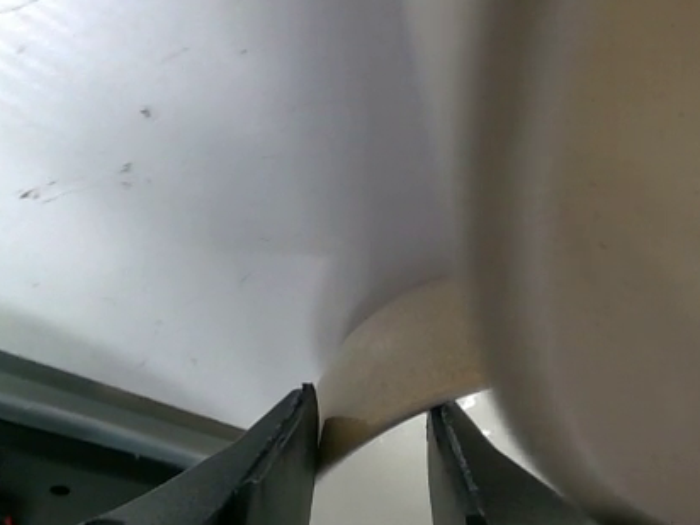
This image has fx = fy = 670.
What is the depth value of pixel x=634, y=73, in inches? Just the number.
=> 6.1
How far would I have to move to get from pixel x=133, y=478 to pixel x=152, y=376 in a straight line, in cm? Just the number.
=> 4.4
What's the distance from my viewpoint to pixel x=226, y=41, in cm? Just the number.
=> 14.7
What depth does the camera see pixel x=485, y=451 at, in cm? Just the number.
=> 10.2
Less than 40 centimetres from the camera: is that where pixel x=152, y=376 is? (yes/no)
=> yes
